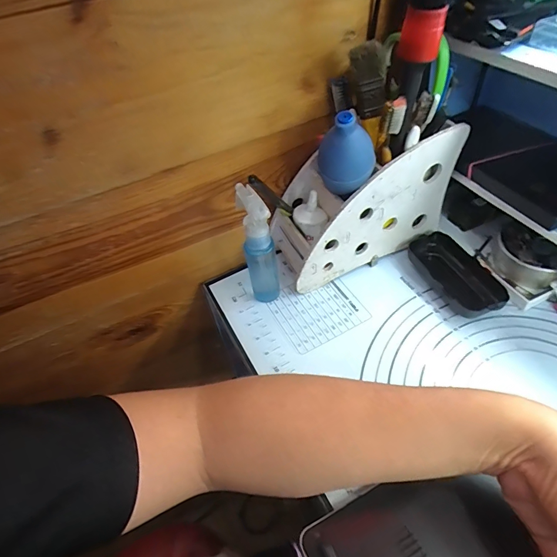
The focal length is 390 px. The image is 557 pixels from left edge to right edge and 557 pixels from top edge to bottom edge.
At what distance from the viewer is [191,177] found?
14.24 inches

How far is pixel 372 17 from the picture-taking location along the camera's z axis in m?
0.340

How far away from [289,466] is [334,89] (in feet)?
1.052

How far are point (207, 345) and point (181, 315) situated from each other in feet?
0.280

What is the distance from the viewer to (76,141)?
0.298m

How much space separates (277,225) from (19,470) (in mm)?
317

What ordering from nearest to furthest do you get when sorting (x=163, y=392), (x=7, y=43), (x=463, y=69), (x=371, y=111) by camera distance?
1. (x=7, y=43)
2. (x=163, y=392)
3. (x=371, y=111)
4. (x=463, y=69)

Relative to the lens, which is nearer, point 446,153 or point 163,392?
point 163,392

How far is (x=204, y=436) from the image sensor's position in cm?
28.1

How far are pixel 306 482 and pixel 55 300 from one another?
290 millimetres

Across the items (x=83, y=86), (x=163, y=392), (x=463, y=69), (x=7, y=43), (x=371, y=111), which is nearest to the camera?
(x=7, y=43)

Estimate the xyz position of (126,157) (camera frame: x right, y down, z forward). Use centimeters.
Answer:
(-12.6, -10.0, 32.2)

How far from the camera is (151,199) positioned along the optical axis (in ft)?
1.172

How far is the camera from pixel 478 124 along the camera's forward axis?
0.461 meters

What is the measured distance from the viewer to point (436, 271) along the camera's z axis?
1.444 feet

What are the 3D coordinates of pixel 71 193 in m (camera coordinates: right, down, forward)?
(-0.171, -0.071, 0.322)

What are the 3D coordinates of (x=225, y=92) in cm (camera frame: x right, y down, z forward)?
(-4.4, -15.6, 32.5)

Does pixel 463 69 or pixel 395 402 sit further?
pixel 463 69

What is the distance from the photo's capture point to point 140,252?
1.282 ft

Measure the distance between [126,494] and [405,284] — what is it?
1.063ft

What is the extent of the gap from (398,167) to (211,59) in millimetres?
182

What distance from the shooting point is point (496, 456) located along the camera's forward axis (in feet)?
0.776

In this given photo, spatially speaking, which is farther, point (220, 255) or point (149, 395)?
point (220, 255)
